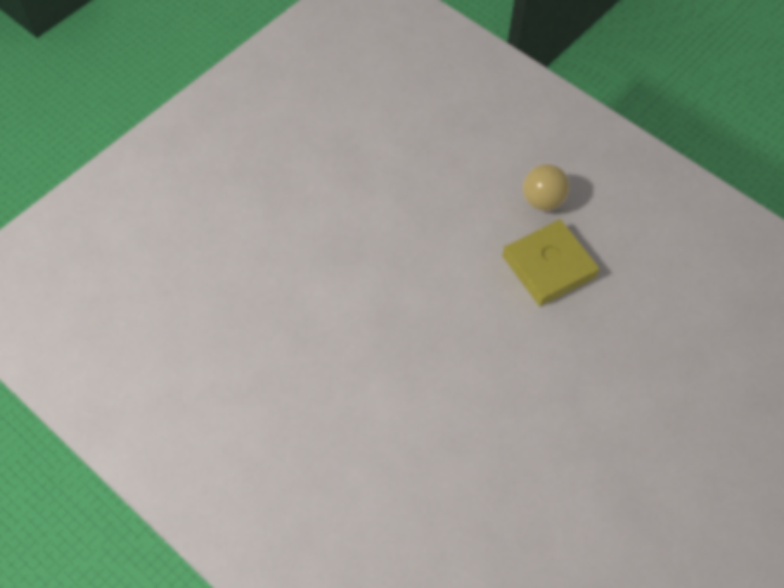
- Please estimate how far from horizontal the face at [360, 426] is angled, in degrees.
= 0
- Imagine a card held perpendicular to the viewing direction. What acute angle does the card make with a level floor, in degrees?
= 30
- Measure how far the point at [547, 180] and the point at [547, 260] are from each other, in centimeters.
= 9
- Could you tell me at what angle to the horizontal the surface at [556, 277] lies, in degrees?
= 1
